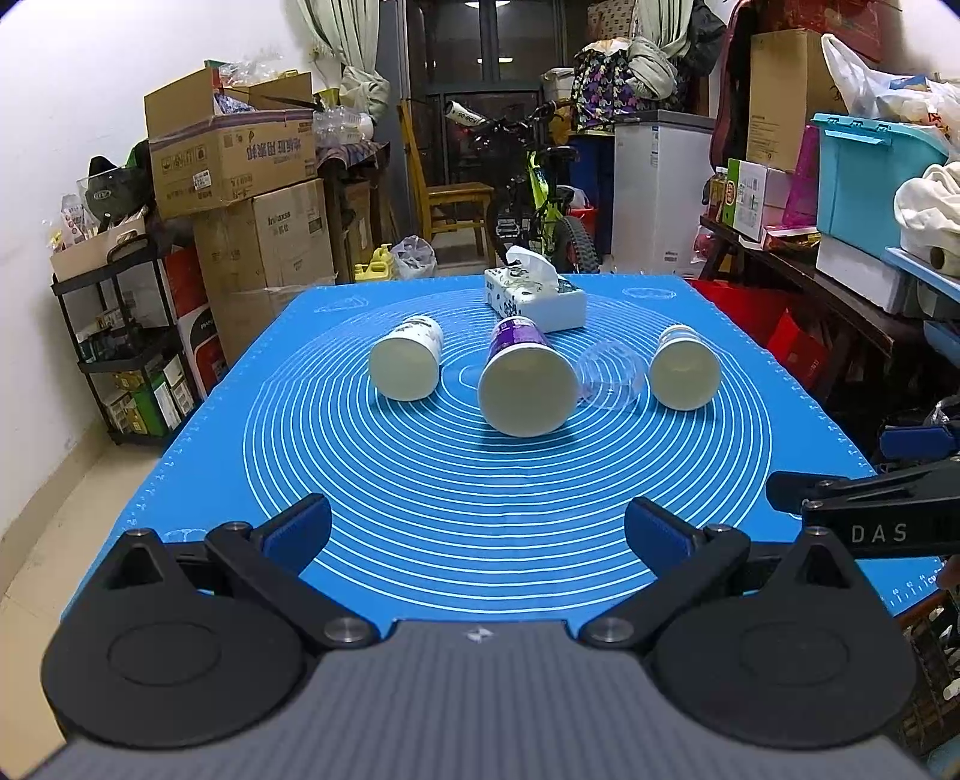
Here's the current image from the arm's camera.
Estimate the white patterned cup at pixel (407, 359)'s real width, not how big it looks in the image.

6.8cm

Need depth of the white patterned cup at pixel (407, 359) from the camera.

40.2cm

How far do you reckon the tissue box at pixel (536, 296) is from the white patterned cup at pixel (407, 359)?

19.0cm

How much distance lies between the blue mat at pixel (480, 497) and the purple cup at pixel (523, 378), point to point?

9.7cm

